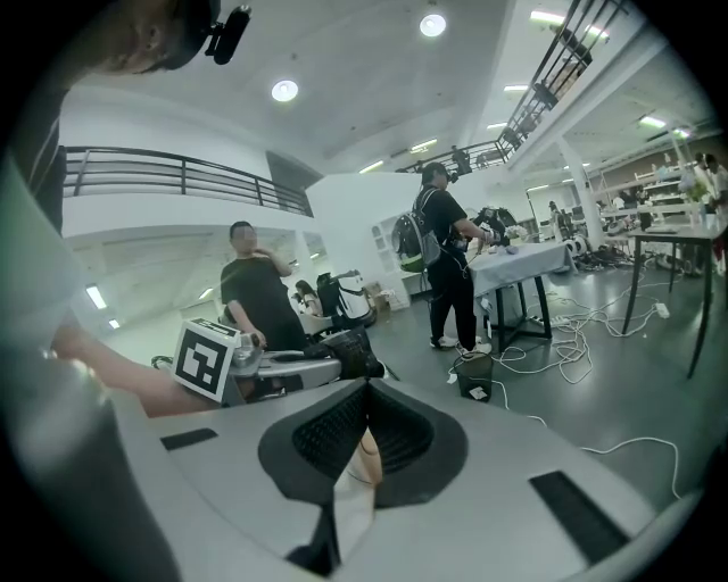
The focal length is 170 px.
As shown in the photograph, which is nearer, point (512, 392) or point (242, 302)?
point (512, 392)

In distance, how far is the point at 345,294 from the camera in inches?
130.56

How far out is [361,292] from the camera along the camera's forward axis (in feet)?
11.573

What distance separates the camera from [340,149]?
5478 millimetres

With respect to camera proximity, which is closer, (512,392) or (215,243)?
(512,392)

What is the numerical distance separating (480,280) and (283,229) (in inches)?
149.05

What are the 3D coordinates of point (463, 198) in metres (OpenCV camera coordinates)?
(2.433, -2.327, 3.627)

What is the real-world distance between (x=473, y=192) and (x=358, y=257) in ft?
11.156

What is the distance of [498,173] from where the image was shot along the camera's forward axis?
413.8cm

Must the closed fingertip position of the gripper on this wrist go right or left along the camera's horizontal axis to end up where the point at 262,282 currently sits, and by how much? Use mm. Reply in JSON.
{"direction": "left", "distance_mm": 827}

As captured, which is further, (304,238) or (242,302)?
(304,238)

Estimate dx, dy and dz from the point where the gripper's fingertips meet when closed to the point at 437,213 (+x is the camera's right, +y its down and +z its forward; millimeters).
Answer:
(526, -623, 1021)

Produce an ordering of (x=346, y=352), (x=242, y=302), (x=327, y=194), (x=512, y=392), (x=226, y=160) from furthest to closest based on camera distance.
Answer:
(x=327, y=194) > (x=226, y=160) > (x=242, y=302) > (x=512, y=392) > (x=346, y=352)

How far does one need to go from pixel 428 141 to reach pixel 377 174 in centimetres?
546.4

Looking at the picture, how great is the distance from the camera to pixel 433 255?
3.976ft

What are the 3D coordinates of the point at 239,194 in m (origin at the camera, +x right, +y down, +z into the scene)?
(-2.550, -1.955, 2.729)

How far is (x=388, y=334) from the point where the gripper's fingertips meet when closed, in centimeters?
276.1

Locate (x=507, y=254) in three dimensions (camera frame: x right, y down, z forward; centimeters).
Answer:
(116.1, -30.7, 115.1)

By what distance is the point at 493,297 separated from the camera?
4.006 ft

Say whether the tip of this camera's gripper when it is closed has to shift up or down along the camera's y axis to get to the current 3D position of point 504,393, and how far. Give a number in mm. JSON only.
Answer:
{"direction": "down", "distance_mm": 639}

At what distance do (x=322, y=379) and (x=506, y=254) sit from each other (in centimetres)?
162.6

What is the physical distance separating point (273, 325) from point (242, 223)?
88.6 centimetres

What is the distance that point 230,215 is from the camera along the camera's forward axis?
2.374 m

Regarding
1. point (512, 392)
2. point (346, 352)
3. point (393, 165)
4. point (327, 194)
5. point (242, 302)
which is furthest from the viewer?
point (393, 165)

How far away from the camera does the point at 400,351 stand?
6.796 ft

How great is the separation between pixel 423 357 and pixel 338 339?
1.812 metres

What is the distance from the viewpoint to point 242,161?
2879mm
